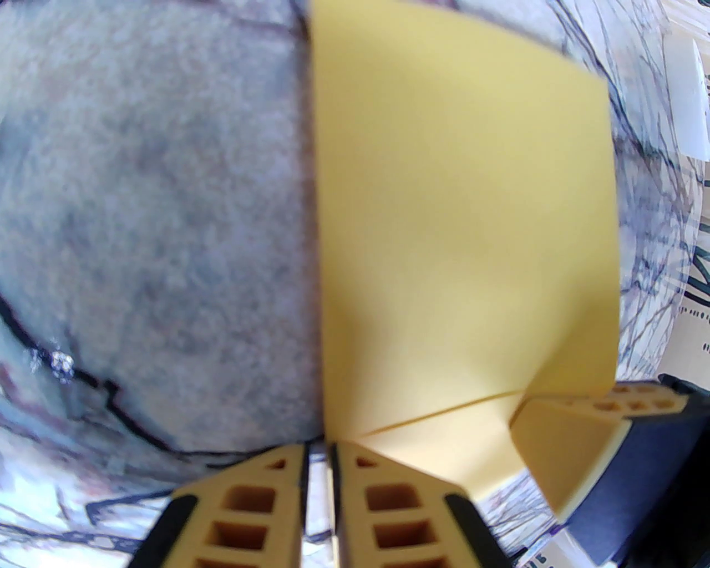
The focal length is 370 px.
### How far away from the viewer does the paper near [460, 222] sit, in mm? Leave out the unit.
83

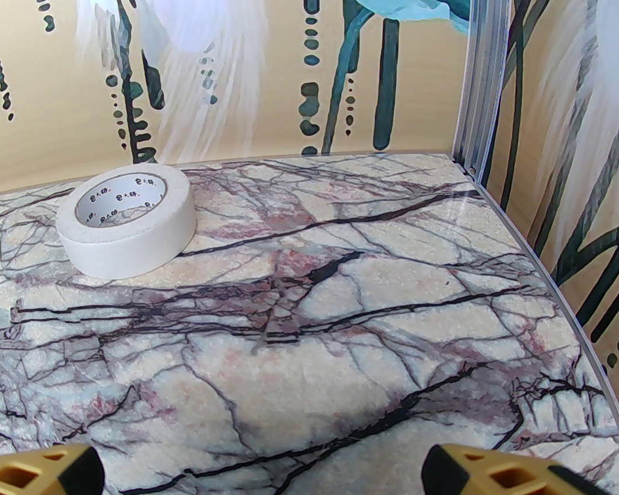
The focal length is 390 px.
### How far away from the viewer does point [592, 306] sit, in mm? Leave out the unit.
283

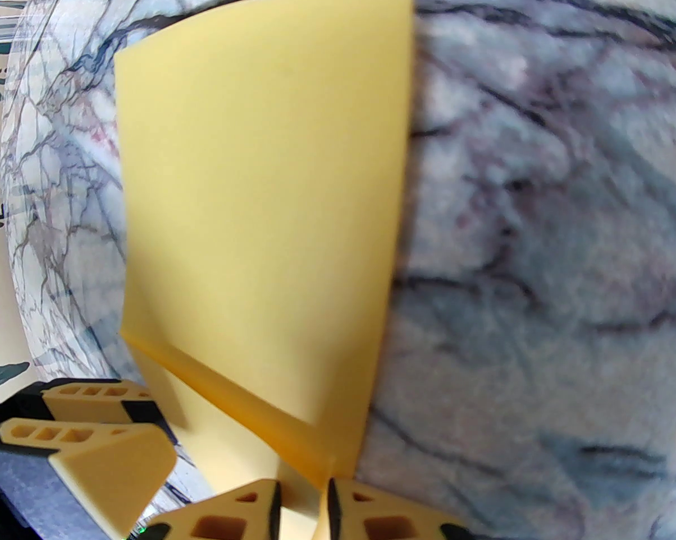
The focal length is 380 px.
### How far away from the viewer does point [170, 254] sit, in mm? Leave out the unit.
106

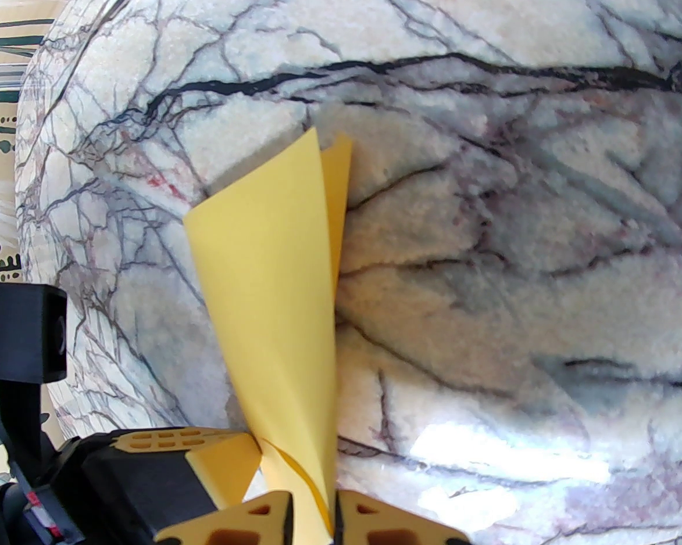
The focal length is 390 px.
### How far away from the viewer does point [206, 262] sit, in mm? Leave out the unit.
155

